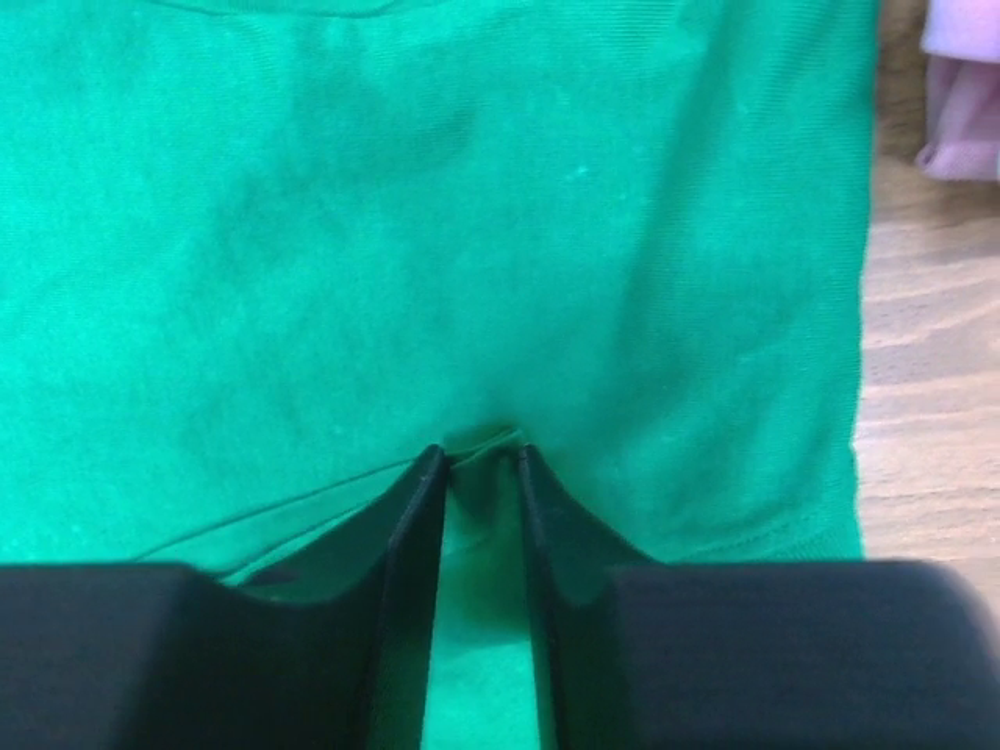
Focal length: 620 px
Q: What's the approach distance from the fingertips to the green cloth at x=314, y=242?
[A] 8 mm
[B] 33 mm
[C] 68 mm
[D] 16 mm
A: B
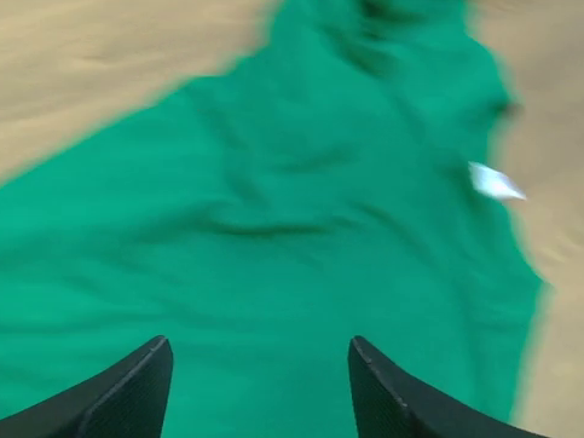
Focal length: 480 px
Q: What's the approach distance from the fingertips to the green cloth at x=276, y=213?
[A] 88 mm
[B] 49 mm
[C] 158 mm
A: C
